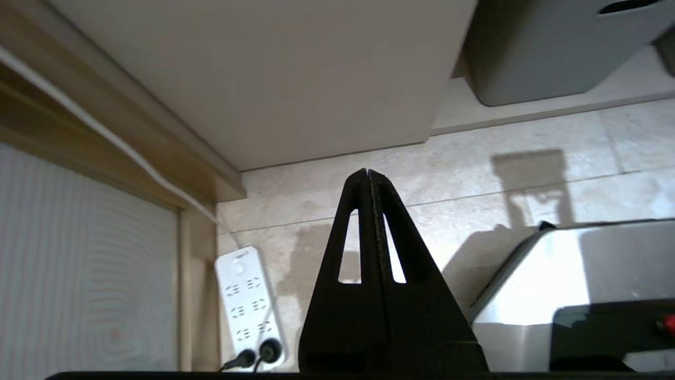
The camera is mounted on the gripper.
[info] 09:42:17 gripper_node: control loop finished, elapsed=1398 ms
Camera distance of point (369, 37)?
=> 40.1 cm
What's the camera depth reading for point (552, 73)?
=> 59.5 cm
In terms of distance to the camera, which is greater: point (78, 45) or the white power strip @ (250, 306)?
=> The white power strip @ (250, 306)
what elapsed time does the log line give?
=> 1398 ms
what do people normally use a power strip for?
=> it's used to plug several electrical devices into one wall outlet.
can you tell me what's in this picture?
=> a black gripper points down at a beige tiled floor, with a white power strip on the left, a grey bin at the top right and a silver and black object at the lower right.
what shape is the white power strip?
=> a long rectangle with rounded corners
